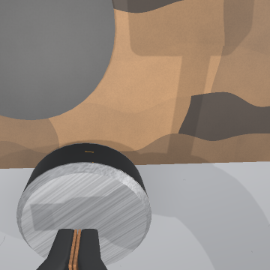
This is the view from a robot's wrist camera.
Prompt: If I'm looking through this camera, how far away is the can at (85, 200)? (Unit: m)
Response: 0.129

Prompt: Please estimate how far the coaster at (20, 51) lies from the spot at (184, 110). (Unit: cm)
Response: 10.8

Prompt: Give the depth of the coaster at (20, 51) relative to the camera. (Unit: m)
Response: 0.120

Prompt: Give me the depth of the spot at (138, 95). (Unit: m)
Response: 0.146

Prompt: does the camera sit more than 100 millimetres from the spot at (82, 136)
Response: yes

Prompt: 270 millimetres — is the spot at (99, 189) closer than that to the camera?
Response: yes

